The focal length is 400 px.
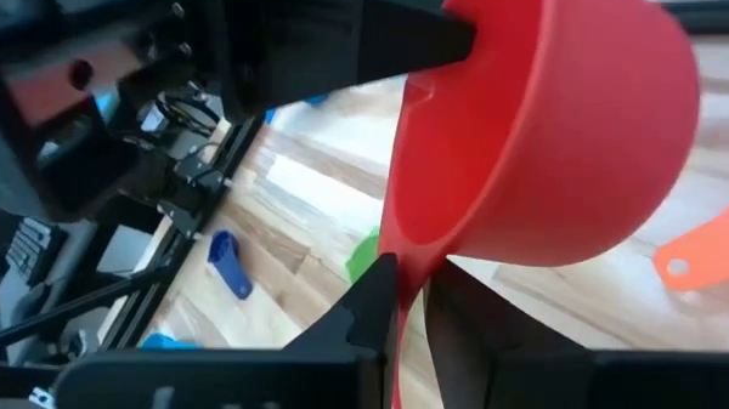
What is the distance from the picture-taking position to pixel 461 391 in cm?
7.7

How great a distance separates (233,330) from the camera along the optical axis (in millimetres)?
542

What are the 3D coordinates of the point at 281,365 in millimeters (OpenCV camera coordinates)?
(-7, 14, 34)

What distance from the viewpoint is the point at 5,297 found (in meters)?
1.053

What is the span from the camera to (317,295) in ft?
1.526

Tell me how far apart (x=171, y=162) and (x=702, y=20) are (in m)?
0.696

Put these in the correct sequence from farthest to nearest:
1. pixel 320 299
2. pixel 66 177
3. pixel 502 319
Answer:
pixel 320 299
pixel 66 177
pixel 502 319

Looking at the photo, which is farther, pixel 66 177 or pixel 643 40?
pixel 66 177

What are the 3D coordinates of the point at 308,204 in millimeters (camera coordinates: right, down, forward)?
(-77, 0, 544)

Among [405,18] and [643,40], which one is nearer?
[643,40]

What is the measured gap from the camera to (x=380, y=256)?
0.334ft

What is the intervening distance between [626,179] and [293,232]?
1.601 feet

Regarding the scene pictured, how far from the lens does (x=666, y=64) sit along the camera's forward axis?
80 mm

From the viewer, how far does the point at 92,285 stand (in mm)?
946

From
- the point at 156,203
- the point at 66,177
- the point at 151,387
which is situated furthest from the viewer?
the point at 156,203

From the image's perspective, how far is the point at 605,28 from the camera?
7.3 centimetres

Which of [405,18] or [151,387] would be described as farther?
[405,18]

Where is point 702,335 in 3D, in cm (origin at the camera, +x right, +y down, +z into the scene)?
(21.2, 8.2, 23.9)

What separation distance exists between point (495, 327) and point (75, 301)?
2.462 feet

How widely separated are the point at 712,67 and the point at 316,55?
340 millimetres

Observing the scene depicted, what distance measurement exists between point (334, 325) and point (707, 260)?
0.759 ft

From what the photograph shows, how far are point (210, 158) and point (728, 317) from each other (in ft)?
2.448

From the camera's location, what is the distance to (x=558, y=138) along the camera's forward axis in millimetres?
72
